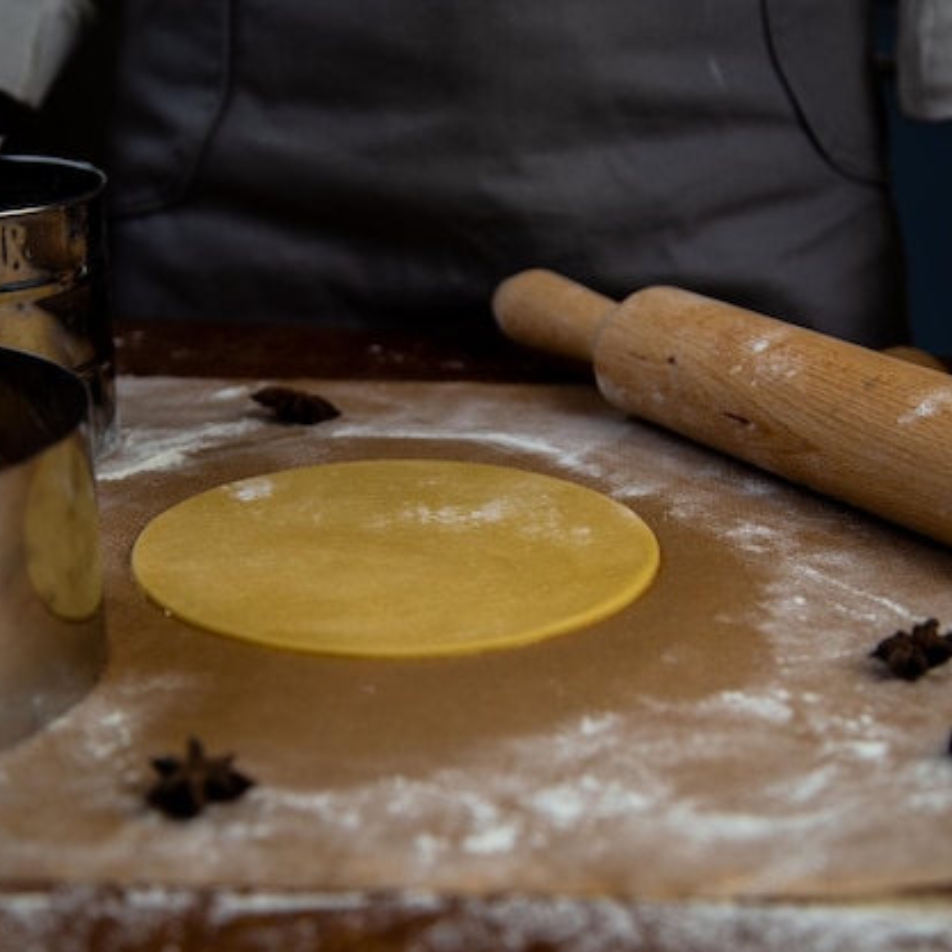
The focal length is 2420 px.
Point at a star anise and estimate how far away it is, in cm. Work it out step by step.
Position in the image: (195, 781)
Endpoints: (147, 793), (245, 775)
Apparent span = √((245 − 147)² + (793 − 775)²) = 100 px
Physical span ≈ 2.8 cm
Depth = focal length × physical span / apparent span = 2420 × 2.8 / 100 = 67.8 cm
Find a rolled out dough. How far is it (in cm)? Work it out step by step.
Position in the image: (393, 560)
Endpoints: (133, 560), (658, 555)
Apparent span = √((658 − 133)² + (560 − 555)²) = 525 px
Physical span ≈ 18.0 cm
Depth = focal length × physical span / apparent span = 2420 × 18.0 / 525 = 83.0 cm
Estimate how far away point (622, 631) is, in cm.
78.5
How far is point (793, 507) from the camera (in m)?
0.889
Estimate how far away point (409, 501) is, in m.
0.879
